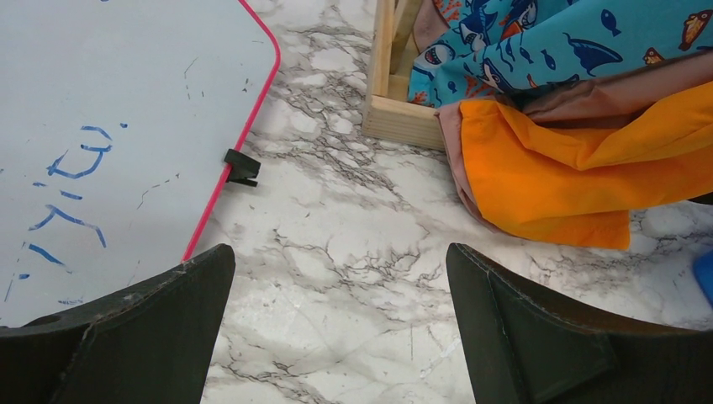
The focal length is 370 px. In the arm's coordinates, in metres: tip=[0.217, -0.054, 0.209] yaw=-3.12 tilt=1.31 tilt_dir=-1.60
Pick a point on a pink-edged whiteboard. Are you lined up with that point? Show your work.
Pink-edged whiteboard: pixel (137, 76)
Going straight down, the gripper lands at: (308, 320)
Offset right in the image ≈ -0.143 m
Offset up in the image ≈ 0.157 m
Image right, in the arm's axes = (cos(yaw), sin(yaw)) = (cos(-3.12), sin(-3.12)) = (-1.000, -0.022)
Image up, in the arm's axes = (-sin(yaw), cos(yaw)) = (0.022, -1.000)
Move = offset right * image right + offset up * image up = -0.143 * (-1.000, -0.022) + 0.157 * (0.022, -1.000) = (0.146, -0.154) m
New position = tip + move = (0.217, -0.054) + (0.146, -0.154) = (0.363, -0.208) m
Length of the move = sqrt(0.146^2 + (-0.154)^2) = 0.212 m
Lined up (within 0.02 m)? 0.212 >= 0.02, so no
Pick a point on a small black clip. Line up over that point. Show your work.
Small black clip: pixel (245, 166)
Going straight down, the gripper lands at: (308, 320)
Offset right in the image ≈ -0.065 m
Offset up in the image ≈ 0.125 m
Image right, in the arm's axes = (cos(yaw), sin(yaw)) = (cos(-3.12), sin(-3.12)) = (-1.000, -0.022)
Image up, in the arm's axes = (-sin(yaw), cos(yaw)) = (0.022, -1.000)
Move = offset right * image right + offset up * image up = -0.065 * (-1.000, -0.022) + 0.125 * (0.022, -1.000) = (0.068, -0.124) m
New position = tip + move = (0.217, -0.054) + (0.068, -0.124) = (0.285, -0.178) m
Length of the move = sqrt(0.068^2 + (-0.124)^2) = 0.141 m
Lined up to begin with (within 0.02 m)? 0.141 >= 0.02, so no
